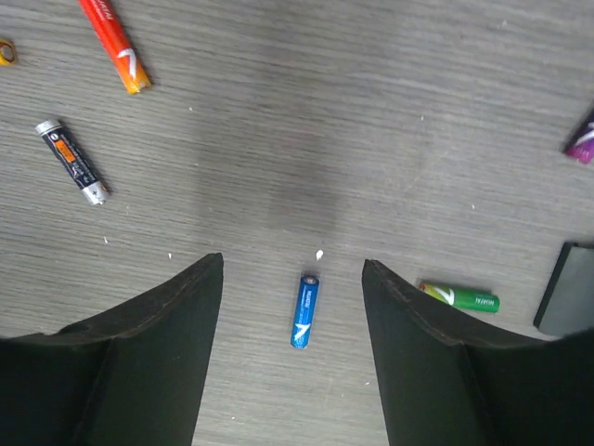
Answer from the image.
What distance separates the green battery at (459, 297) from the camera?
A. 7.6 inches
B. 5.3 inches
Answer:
A. 7.6 inches
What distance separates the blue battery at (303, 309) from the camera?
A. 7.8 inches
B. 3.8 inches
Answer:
A. 7.8 inches
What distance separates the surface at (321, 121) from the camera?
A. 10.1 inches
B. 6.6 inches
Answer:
B. 6.6 inches
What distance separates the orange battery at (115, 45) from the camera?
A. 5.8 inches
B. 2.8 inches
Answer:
A. 5.8 inches
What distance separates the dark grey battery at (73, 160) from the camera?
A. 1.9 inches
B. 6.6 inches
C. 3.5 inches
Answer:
B. 6.6 inches
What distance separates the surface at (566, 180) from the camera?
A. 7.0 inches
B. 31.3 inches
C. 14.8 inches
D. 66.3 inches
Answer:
A. 7.0 inches
